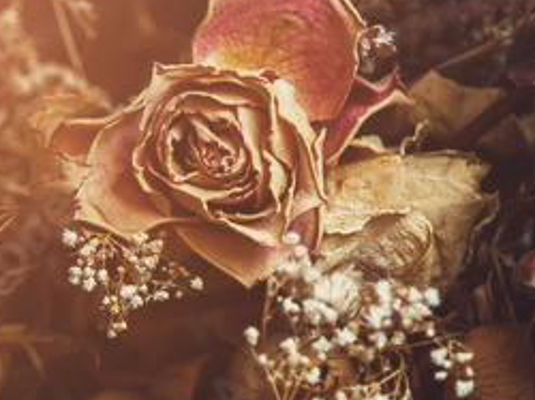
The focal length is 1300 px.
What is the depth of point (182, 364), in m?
0.260
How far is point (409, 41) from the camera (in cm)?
26.0
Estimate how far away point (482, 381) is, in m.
0.236
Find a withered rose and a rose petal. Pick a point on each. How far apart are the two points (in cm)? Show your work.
Withered rose: at (204, 167), depth ≈ 22.4 cm
Rose petal: at (283, 28), depth ≈ 23.4 cm
Gap across the image ≈ 2.9 cm
Depth gap = 23.4 - 22.4 = 1.0 cm
Distance = √(gap across the image² + depth gap²) = √(2.9² + 1.0²) = 3.1 cm
